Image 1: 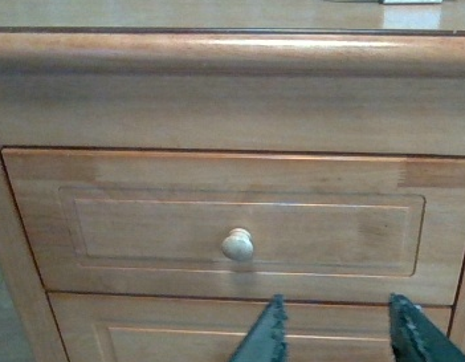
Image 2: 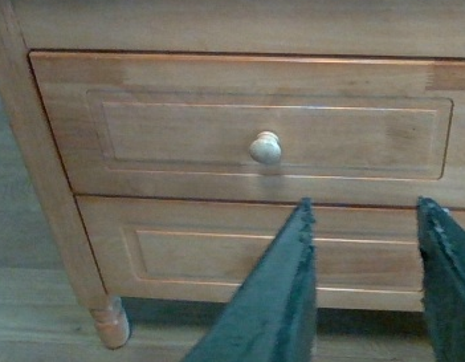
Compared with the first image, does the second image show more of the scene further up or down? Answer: Down
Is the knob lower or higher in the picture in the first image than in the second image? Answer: Lower
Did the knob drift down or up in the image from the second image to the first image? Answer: Down
